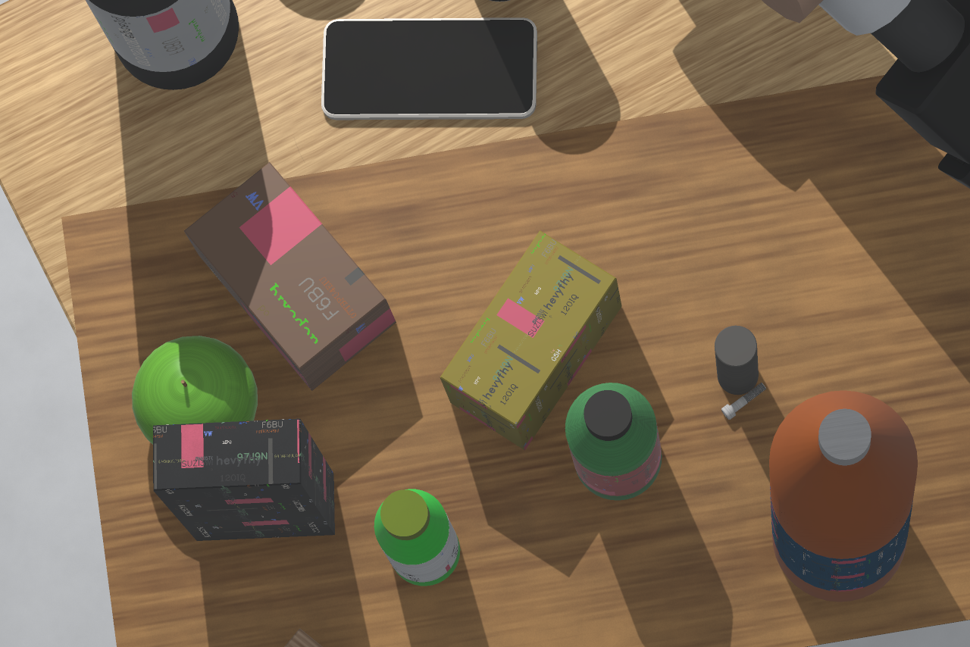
Seen from the camera, the box at column 244, row 479 lies at a depth of 225 cm.
Judging by eye, the bottle at column 417, row 537 is 229 cm from the camera.
Judging by eye, the bolt at column 742, row 401 is 240 cm from the camera.
